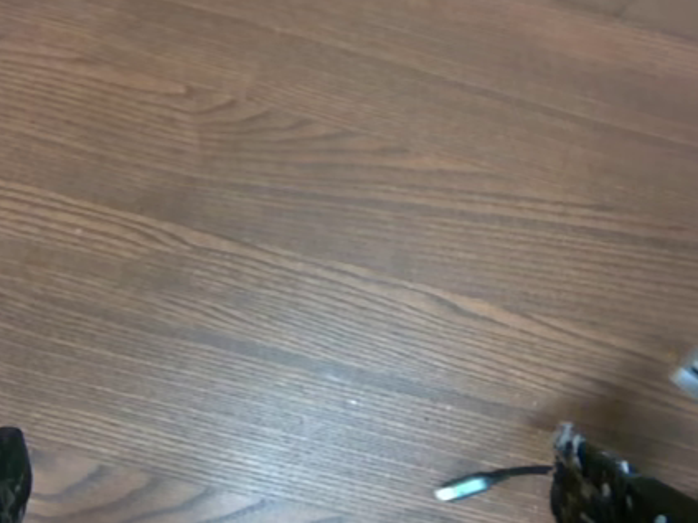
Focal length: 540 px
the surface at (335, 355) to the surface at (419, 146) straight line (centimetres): 20
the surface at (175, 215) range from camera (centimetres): 37
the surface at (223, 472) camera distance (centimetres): 31
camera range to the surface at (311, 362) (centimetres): 35
